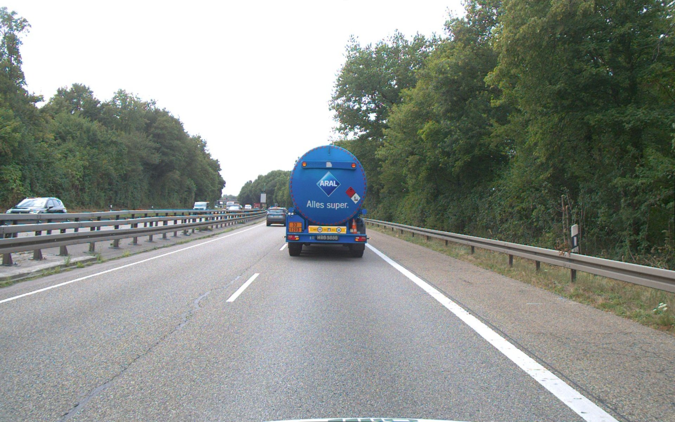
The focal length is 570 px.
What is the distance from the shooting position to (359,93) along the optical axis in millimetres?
57496

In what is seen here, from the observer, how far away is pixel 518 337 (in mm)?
6862

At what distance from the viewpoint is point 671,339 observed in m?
6.82

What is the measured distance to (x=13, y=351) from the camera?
5900 mm

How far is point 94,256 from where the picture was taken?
15635 millimetres

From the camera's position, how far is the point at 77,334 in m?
6.65

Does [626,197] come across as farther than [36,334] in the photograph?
Yes

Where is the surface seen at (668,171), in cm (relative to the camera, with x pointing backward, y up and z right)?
(-1433, 88, 821)

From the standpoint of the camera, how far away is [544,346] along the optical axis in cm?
635

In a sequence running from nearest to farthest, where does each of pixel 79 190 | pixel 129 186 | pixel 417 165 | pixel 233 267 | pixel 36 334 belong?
pixel 36 334, pixel 233 267, pixel 417 165, pixel 79 190, pixel 129 186

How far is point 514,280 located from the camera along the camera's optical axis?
1296 cm

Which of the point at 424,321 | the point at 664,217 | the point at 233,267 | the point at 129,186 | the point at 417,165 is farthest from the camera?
the point at 129,186

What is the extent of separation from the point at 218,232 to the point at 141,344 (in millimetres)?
33188

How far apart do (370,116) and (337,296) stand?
49.3 m

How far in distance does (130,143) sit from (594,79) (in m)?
66.3

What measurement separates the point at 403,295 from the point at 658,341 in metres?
4.44

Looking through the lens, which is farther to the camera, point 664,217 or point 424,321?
point 664,217

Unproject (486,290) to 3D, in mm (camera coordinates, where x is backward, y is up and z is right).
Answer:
(-11067, -1543, 2790)

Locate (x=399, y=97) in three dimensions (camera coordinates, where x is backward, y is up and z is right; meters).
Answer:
(-51.10, 9.41, 5.07)

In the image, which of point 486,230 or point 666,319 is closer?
point 666,319

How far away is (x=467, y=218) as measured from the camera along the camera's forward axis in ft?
104

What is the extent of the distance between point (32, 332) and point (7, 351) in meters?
1.03

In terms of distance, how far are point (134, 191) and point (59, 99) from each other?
1704cm
